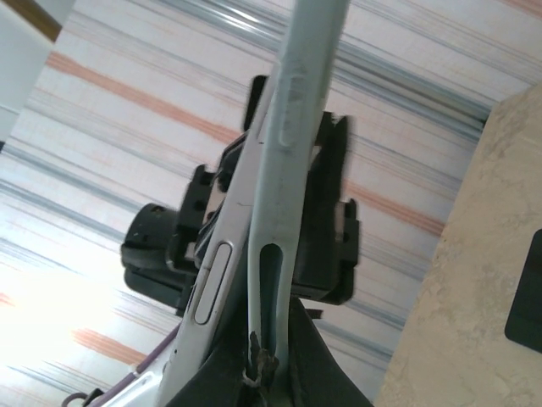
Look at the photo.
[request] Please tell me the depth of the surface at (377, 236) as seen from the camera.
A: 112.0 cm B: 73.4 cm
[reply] B
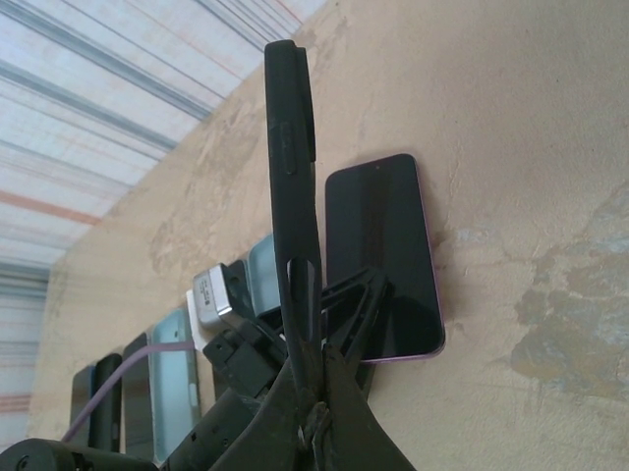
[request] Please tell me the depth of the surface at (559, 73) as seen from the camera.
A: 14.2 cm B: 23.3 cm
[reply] B
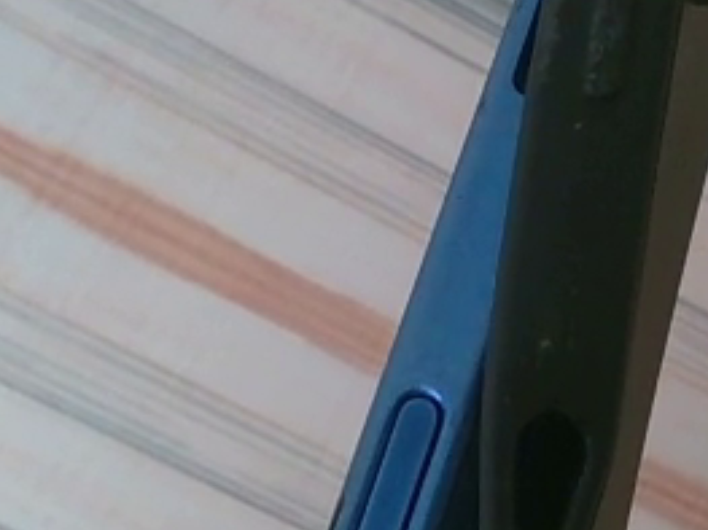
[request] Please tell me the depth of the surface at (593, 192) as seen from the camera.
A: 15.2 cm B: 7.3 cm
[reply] B
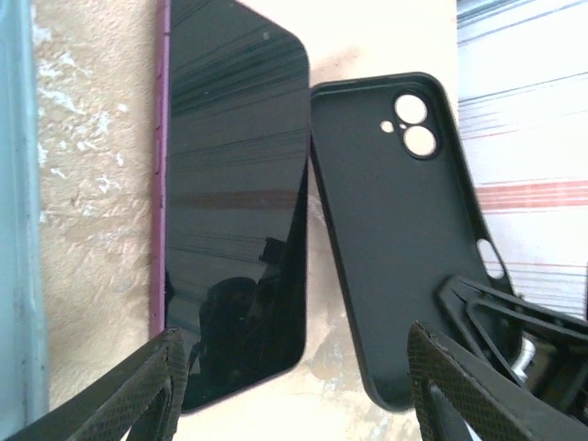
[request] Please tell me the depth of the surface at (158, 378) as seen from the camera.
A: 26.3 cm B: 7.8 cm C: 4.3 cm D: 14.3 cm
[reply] B
